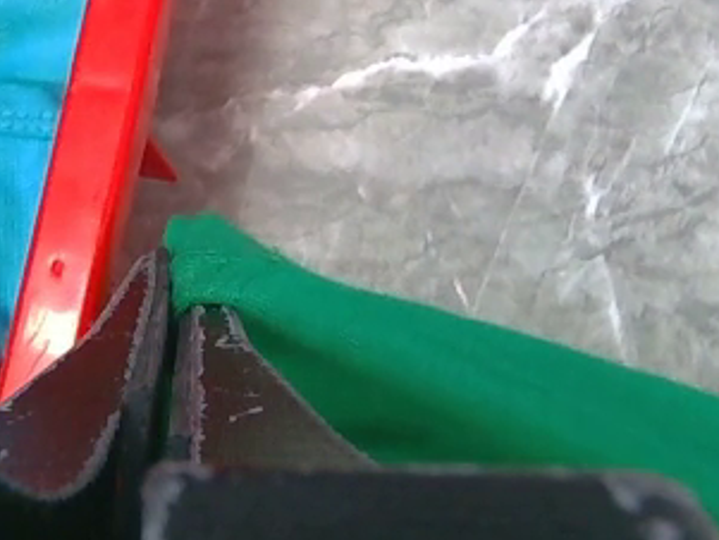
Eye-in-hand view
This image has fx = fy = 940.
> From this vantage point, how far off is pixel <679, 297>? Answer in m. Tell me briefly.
Measured from the camera, pixel <679, 297> is 0.23 m away.
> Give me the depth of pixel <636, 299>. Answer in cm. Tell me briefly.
The range from the camera to pixel <636, 299> is 23 cm.
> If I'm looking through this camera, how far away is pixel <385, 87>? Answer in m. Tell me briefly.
Pixel <385, 87> lies at roughly 0.24 m from the camera.
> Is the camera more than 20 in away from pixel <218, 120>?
No.
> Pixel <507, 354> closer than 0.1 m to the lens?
No.
